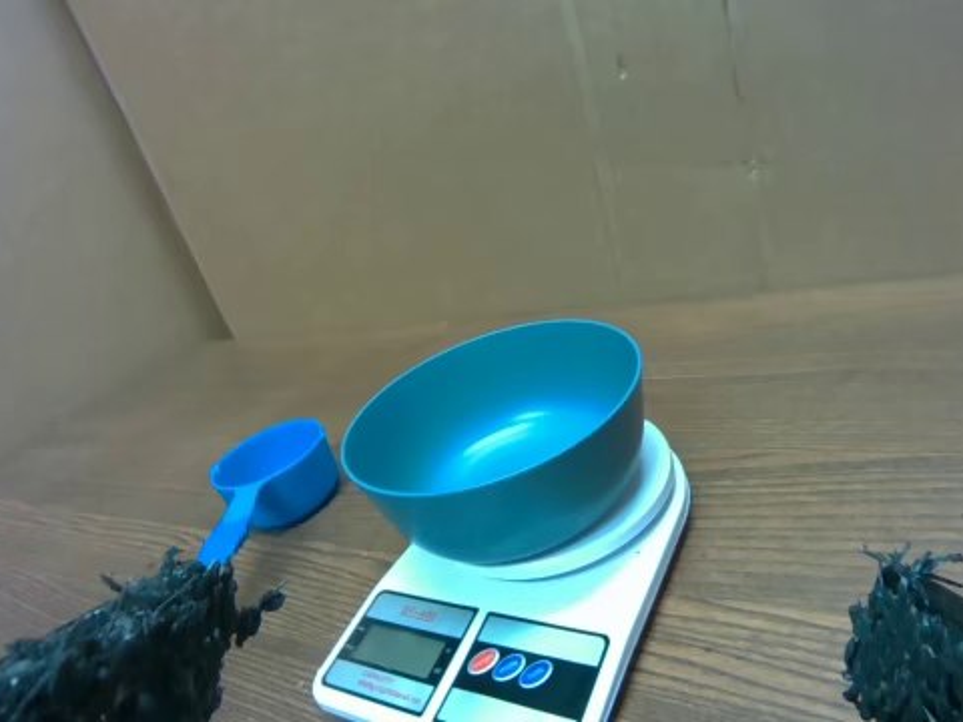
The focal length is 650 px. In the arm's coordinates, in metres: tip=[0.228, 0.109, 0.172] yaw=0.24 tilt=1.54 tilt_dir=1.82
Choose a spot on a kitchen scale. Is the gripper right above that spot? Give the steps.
Kitchen scale: at (494, 642)
Spot straight below the gripper: below the picture
Error right in the picture ~ -0.078 m
Error up in the picture ~ 0.147 m
Picture right, in the arm's axes = (cos(yaw), sin(yaw)) = (cos(0.24), sin(0.24)) = (0.971, 0.238)
Picture up, in the arm's axes = (-sin(yaw), cos(yaw)) = (-0.238, 0.971)
Move = error right * picture right + error up * picture up = -0.078 * (0.971, 0.238) + 0.147 * (-0.238, 0.971) = (-0.111, 0.124) m
Goal = tip + move = (0.228, 0.109) + (-0.111, 0.124) = (0.117, 0.233) m
Length of the move = sqrt((-0.111)**2 + 0.124**2) = 0.166 m
Lined up (within 0.02 m)? 0.166 >= 0.02, so no
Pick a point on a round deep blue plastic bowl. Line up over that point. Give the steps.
Round deep blue plastic bowl: at (490, 448)
Spot straight below the gripper: below the picture
Error right in the picture ~ -0.086 m
Error up in the picture ~ 0.279 m
Picture right, in the arm's axes = (cos(yaw), sin(yaw)) = (cos(0.24), sin(0.24)) = (0.971, 0.238)
Picture up, in the arm's axes = (-sin(yaw), cos(yaw)) = (-0.238, 0.971)
Move = error right * picture right + error up * picture up = -0.086 * (0.971, 0.238) + 0.279 * (-0.238, 0.971) = (-0.150, 0.250) m
Goal = tip + move = (0.228, 0.109) + (-0.150, 0.250) = (0.078, 0.359) m
Length of the move = sqrt((-0.150)**2 + 0.250**2) = 0.292 m
Lined up before moving (within 0.02 m)? 0.292 >= 0.02, so no
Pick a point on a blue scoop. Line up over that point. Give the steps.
Blue scoop: at (275, 478)
Spot straight below the gripper: below the picture
Error right in the picture ~ -0.249 m
Error up in the picture ~ 0.303 m
Picture right, in the arm's axes = (cos(yaw), sin(yaw)) = (cos(0.24), sin(0.24)) = (0.971, 0.238)
Picture up, in the arm's axes = (-sin(yaw), cos(yaw)) = (-0.238, 0.971)
Move = error right * picture right + error up * picture up = -0.249 * (0.971, 0.238) + 0.303 * (-0.238, 0.971) = (-0.314, 0.235) m
Goal = tip + move = (0.228, 0.109) + (-0.314, 0.235) = (-0.086, 0.344) m
Length of the move = sqrt((-0.314)**2 + 0.235**2) = 0.392 m
Lined up before moving (within 0.02 m)? 0.392 >= 0.02, so no
